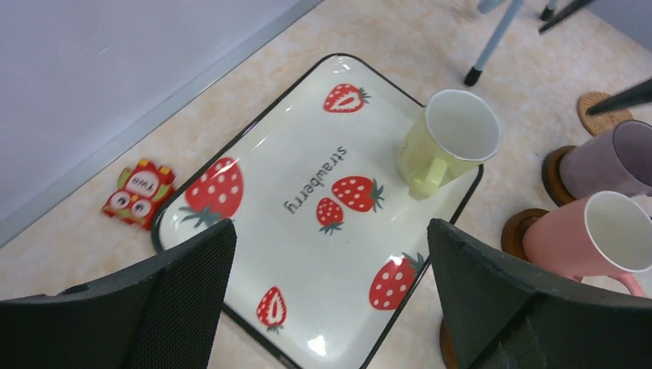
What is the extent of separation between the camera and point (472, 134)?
0.36 meters

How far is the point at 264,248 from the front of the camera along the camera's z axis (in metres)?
0.36

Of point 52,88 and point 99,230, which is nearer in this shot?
point 52,88

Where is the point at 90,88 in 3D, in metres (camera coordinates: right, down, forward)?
(-0.245, -0.097, 0.334)

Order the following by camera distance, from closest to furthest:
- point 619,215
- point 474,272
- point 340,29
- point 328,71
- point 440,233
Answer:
point 474,272, point 440,233, point 619,215, point 328,71, point 340,29

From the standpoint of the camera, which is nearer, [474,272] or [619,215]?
[474,272]

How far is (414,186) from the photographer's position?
15.40 inches

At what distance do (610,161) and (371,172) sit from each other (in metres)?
0.28

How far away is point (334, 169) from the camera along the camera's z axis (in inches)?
16.25

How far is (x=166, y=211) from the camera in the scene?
0.35m

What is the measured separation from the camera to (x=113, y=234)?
1.128 ft

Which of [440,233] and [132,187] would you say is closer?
[440,233]

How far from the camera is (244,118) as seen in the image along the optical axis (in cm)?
42.0

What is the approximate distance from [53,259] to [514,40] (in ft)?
2.34

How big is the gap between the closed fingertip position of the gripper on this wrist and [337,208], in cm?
24.6

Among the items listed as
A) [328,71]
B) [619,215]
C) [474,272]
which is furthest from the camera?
[328,71]

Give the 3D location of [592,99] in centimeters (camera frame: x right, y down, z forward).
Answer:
(42.8, -13.9, 53.9)

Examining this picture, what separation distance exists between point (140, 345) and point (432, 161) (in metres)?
0.31

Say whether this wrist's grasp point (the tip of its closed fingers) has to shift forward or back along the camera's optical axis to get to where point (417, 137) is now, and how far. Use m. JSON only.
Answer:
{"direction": "forward", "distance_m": 0.195}

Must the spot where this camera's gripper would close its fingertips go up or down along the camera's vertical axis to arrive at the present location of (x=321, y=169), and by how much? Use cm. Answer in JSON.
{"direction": "up", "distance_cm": 3.8}

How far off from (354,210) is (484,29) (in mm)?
408

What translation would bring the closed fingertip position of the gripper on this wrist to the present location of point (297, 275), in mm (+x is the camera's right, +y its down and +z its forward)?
(-37, 79, 210)

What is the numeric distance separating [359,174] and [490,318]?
0.33 metres

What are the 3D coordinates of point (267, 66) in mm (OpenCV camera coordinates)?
(-88, -162, 454)

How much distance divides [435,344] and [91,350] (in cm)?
36.9

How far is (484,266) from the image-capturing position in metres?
0.09

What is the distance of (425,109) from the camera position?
0.33 m
